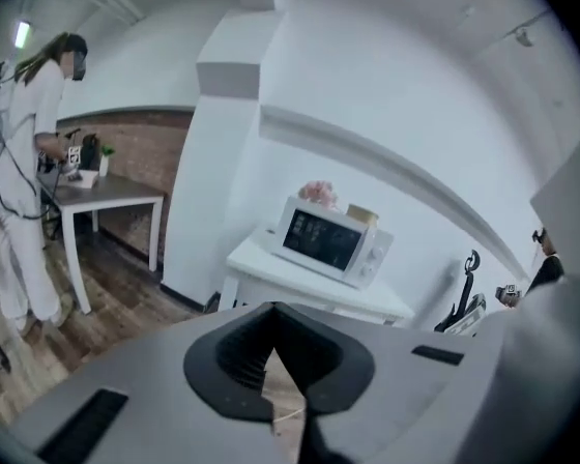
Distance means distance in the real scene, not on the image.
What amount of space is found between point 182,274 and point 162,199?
64.4cm

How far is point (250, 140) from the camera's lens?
0.834m

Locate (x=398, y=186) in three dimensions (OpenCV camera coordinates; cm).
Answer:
(80.8, -32.6, 103.7)

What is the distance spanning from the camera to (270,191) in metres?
1.034

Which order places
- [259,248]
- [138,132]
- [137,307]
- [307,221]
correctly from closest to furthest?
[307,221], [259,248], [137,307], [138,132]

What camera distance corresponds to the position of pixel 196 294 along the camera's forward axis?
0.998m

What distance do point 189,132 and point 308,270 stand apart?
107.8 centimetres

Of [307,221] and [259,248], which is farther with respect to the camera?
[259,248]

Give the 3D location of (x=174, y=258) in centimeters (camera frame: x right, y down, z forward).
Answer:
(-82.6, 19.8, 94.6)

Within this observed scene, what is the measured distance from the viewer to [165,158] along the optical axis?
994 millimetres

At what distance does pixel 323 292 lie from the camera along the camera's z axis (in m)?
0.520

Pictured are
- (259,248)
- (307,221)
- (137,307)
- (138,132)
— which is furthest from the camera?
(138,132)

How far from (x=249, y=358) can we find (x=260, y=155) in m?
1.100

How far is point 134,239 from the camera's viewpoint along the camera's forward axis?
113.7cm

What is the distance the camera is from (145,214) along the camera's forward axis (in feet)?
3.562

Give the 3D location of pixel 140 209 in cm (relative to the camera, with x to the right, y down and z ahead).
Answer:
(-138.6, -20.4, 107.5)

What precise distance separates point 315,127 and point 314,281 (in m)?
0.917

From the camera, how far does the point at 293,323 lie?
8.6cm

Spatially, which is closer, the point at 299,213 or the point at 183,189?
the point at 299,213

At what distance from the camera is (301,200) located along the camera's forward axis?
1.954 ft

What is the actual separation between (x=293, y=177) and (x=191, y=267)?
37.34 inches

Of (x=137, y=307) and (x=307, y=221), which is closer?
(x=307, y=221)

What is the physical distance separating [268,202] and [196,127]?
690 mm
